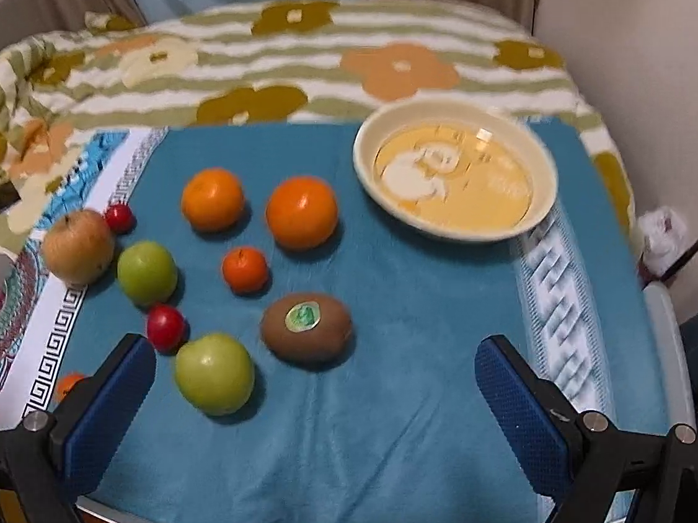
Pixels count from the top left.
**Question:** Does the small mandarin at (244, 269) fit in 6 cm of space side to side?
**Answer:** Yes.

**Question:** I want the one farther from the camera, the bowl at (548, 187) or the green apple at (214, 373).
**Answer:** The bowl.

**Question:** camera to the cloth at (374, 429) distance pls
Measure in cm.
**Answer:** 22.8 cm.

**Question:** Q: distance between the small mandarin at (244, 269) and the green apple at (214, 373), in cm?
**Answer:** 9.1 cm.

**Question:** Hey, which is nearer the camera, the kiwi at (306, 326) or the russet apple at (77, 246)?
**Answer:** The kiwi.

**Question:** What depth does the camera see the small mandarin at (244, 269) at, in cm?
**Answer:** 28.7 cm.

